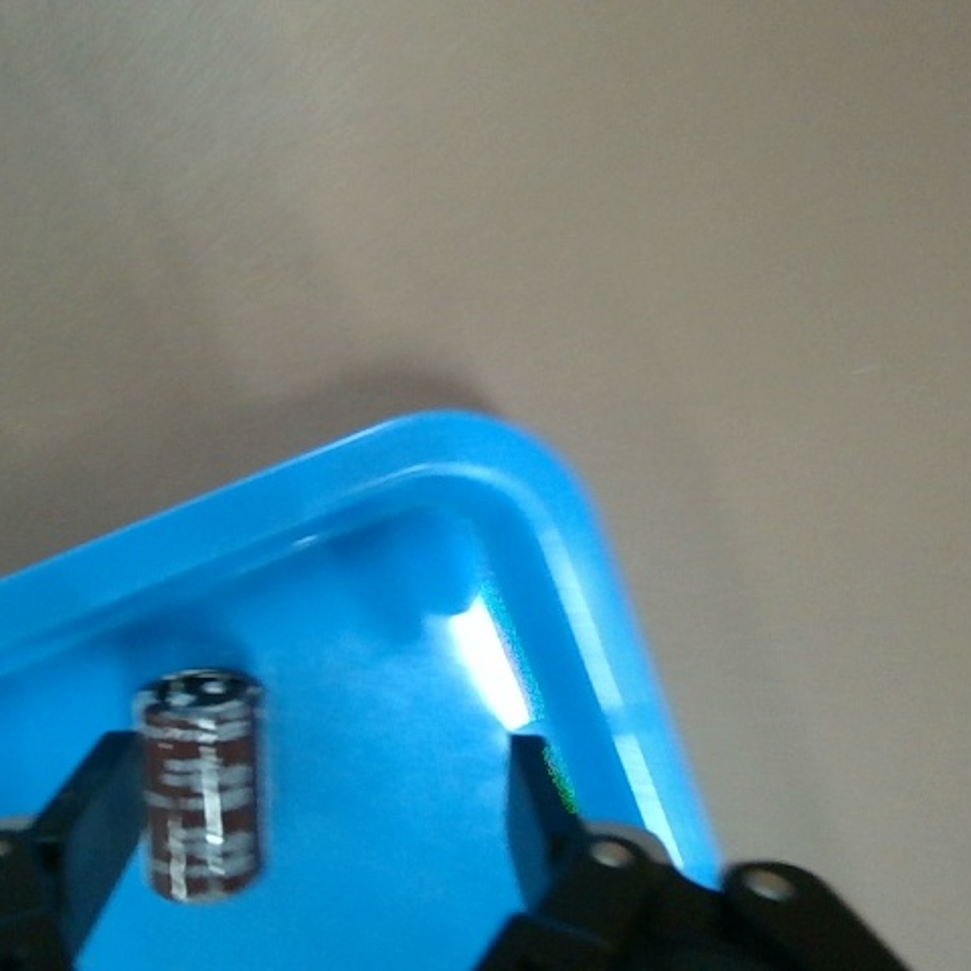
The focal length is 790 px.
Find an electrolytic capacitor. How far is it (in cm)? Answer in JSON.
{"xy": [203, 785], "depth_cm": 17.0}
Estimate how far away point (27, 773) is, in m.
0.20
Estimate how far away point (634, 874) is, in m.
0.11
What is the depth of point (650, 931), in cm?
10.2
